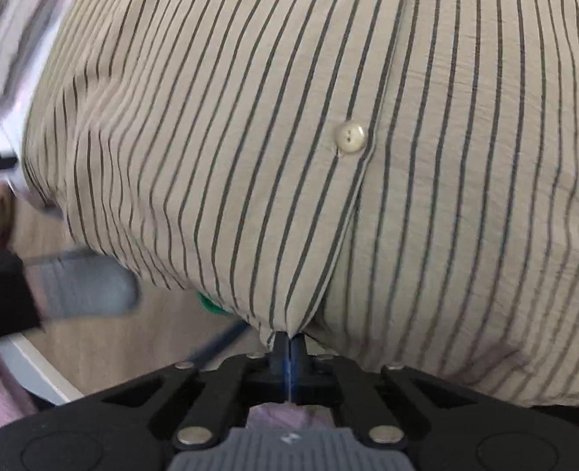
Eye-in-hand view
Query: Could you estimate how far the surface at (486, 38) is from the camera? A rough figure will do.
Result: 11 cm
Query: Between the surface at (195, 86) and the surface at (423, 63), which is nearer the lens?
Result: the surface at (423, 63)
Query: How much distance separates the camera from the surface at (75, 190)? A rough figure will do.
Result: 20 cm
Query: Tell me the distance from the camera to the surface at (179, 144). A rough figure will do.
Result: 16 cm
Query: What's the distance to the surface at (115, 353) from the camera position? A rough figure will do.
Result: 99 cm
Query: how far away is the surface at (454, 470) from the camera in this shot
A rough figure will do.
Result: 4 cm
